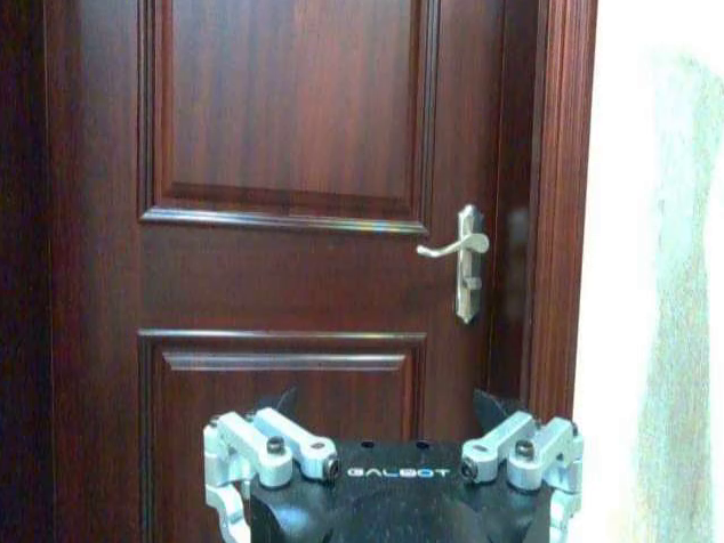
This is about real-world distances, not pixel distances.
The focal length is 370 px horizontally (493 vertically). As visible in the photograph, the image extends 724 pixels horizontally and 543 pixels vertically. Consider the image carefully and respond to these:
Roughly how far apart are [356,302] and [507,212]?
271mm

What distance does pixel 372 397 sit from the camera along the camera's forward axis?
631mm

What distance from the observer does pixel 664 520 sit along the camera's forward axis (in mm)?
604

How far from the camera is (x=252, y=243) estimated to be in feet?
1.942

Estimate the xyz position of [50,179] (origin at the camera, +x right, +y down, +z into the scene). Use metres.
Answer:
(-0.446, -0.099, 0.542)

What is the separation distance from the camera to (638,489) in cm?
59.6

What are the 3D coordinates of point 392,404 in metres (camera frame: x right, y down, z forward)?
(0.052, 0.171, 0.636)

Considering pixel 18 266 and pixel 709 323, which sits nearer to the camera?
pixel 18 266

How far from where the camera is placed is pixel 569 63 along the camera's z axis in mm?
527

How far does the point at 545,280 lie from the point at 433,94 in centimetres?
28.5

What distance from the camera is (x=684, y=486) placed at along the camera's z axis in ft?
1.984

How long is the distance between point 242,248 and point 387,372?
282 mm

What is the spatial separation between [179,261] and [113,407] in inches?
7.76

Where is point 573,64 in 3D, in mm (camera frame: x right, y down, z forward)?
(302, -222, 526)

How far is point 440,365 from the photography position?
0.642 meters

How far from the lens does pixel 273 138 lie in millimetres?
590

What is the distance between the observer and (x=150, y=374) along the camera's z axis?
58.2 centimetres

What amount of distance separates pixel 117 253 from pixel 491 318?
23.73 inches

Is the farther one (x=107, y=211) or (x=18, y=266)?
(x=107, y=211)

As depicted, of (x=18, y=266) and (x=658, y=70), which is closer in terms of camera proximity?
(x=18, y=266)

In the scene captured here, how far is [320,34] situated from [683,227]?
2.040 feet
